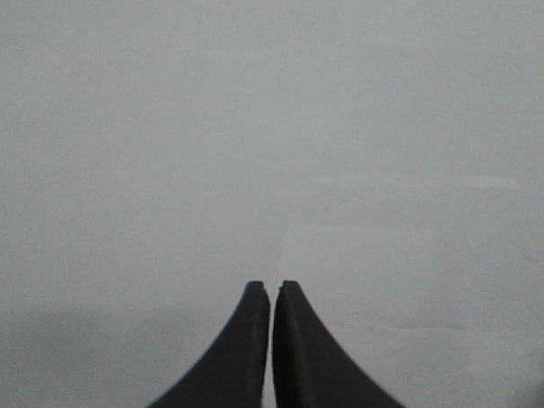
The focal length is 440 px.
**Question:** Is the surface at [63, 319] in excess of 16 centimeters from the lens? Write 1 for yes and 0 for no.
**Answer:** 1

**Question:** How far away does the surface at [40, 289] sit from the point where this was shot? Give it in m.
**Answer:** Approximately 0.203 meters.

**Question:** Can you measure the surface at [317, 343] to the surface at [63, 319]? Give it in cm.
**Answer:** My estimate is 15.9 centimeters.

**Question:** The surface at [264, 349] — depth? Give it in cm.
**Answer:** The surface at [264, 349] sits about 8.7 centimeters away.

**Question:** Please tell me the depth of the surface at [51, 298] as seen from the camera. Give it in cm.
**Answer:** About 20.3 centimeters from the camera.

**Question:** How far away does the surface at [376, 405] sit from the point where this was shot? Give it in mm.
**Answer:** Close to 66 millimeters.

